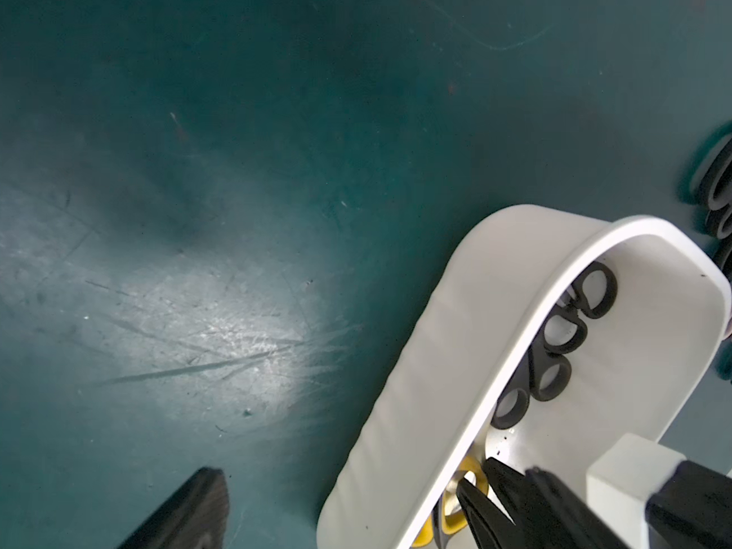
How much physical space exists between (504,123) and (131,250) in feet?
0.513

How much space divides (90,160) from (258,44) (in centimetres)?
6.0

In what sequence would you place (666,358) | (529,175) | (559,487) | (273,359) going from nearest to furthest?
1. (559,487)
2. (273,359)
3. (529,175)
4. (666,358)

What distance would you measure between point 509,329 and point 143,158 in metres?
0.130

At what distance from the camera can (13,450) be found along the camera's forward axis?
0.448ft

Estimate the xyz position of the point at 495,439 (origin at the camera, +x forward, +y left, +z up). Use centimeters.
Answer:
(25.7, -9.0, -10.6)

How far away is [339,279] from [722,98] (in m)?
0.260

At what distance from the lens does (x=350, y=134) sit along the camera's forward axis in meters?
0.143

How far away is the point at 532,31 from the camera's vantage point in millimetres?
158

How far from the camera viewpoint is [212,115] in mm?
123

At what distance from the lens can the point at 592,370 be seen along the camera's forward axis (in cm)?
24.0

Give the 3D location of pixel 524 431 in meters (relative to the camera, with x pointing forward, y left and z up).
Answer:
(0.261, -0.112, -0.103)

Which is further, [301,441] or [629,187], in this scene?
[629,187]

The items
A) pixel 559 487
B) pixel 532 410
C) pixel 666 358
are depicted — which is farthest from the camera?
pixel 532 410

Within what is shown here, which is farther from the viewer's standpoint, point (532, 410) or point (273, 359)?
point (532, 410)

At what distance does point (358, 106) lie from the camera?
0.141 m

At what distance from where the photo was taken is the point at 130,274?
0.131m

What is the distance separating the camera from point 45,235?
0.117 metres

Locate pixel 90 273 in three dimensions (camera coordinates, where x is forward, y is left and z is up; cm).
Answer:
(12.6, 9.0, 0.0)

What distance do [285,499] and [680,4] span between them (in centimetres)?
31.2

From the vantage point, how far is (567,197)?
20.4 centimetres

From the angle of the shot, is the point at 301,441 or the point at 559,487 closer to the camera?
the point at 559,487

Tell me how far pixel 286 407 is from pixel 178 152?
4.43 inches
